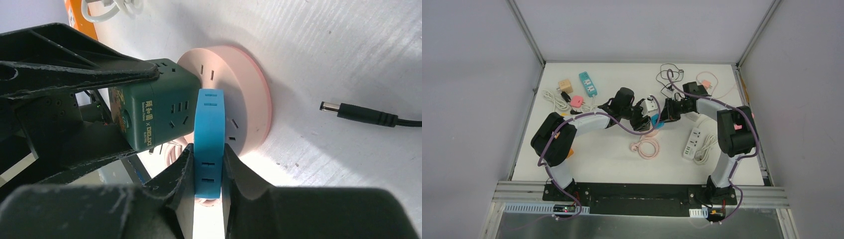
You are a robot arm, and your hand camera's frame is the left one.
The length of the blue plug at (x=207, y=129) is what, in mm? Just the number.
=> 70
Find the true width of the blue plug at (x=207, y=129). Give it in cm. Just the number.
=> 1.6
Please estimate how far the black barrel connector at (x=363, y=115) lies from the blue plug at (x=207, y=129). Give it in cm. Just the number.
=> 8.3
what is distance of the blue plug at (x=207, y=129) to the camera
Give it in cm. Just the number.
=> 11.4
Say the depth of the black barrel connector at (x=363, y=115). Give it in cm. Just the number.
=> 11.3
